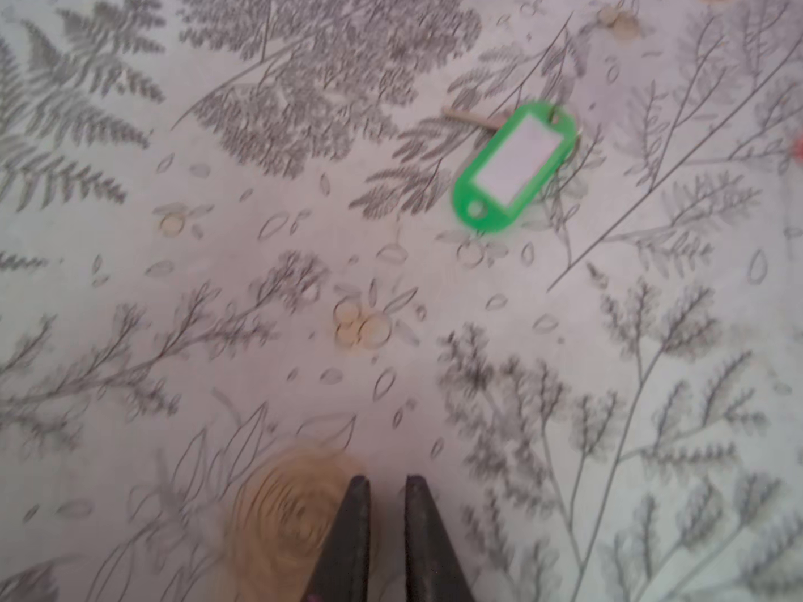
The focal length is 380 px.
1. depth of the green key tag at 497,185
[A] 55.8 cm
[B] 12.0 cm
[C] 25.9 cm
[B]
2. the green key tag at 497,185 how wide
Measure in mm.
22 mm
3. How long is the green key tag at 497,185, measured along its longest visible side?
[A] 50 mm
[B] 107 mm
[A]
